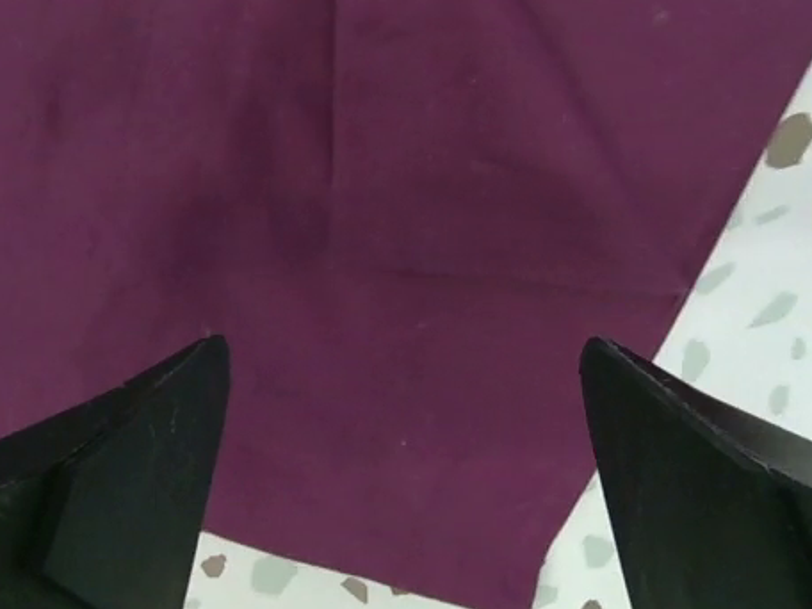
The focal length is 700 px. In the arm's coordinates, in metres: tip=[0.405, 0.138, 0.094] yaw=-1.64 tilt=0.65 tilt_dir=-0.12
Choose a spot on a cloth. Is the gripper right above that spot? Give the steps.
Cloth: pixel (406, 113)
Going straight down, the gripper lands at: (397, 269)
Error right in the picture: about 0.004 m
Error up in the picture: about 0.049 m
Picture right, in the arm's axes = (cos(yaw), sin(yaw)) = (cos(-1.64), sin(-1.64)) = (-0.069, -0.998)
Picture up, in the arm's axes = (-sin(yaw), cos(yaw)) = (0.998, -0.069)
Move = error right * picture right + error up * picture up = 0.004 * (-0.069, -0.998) + 0.049 * (0.998, -0.069) = (0.049, -0.007) m
New position = tip + move = (0.405, 0.138) + (0.049, -0.007) = (0.454, 0.131) m
Length of the move = sqrt(0.049^2 + (-0.007)^2) = 0.049 m
Lined up (within 0.02 m)? 0.049 >= 0.02, so no
